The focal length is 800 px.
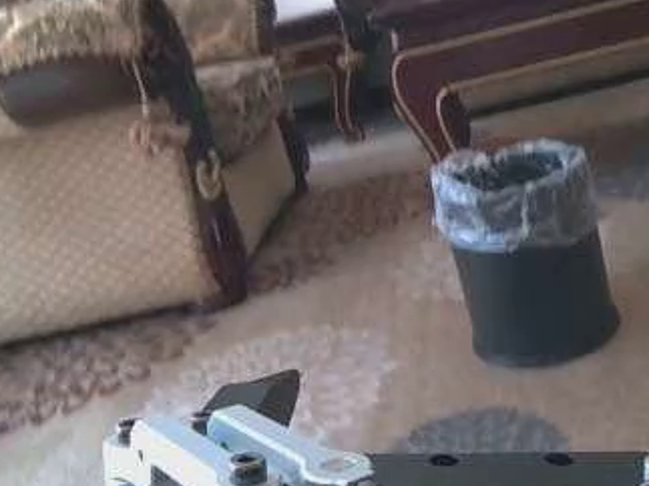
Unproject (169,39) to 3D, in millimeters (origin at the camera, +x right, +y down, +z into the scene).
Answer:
(-294, -395, 1573)

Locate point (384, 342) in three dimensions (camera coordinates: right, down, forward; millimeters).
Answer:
(104, 167, 1343)

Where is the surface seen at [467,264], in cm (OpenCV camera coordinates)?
(20.2, 3.0, 110.6)

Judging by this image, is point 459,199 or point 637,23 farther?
point 637,23

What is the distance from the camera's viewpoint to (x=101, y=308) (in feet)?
5.61

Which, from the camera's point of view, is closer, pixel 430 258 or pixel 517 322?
pixel 517 322

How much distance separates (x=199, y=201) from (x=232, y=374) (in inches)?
15.63

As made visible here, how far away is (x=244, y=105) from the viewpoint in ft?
6.08

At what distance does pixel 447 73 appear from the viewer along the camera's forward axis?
1664mm

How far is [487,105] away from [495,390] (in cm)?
187.4

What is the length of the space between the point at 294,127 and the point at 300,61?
0.62m

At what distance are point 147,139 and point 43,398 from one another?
518 millimetres

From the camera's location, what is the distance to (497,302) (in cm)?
110.3

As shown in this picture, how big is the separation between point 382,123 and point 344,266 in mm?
1638

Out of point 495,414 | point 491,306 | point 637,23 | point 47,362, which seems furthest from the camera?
point 47,362

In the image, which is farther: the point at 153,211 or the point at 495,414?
the point at 153,211

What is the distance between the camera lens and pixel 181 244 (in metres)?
1.63

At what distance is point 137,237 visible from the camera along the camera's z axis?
1.64 meters

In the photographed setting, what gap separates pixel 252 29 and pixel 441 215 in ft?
4.32

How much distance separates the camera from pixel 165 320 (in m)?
1.76

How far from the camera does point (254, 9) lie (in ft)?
7.50

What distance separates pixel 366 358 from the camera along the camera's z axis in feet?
4.29

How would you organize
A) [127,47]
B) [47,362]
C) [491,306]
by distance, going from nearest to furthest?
1. [491,306]
2. [127,47]
3. [47,362]
